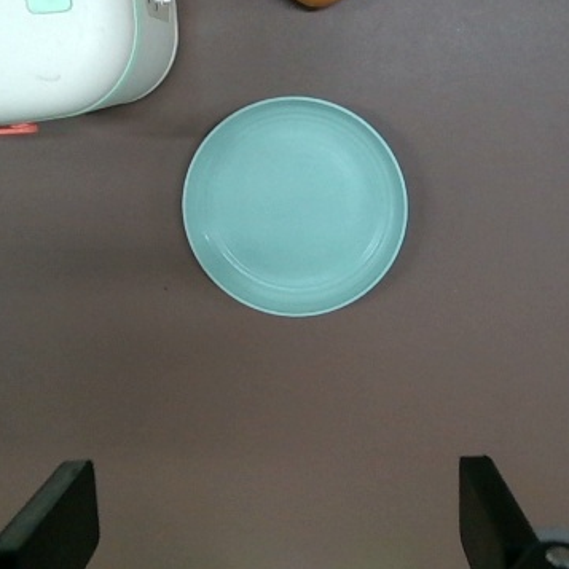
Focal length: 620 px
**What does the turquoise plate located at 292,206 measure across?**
19.8 centimetres

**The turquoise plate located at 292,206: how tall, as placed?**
1.7 centimetres

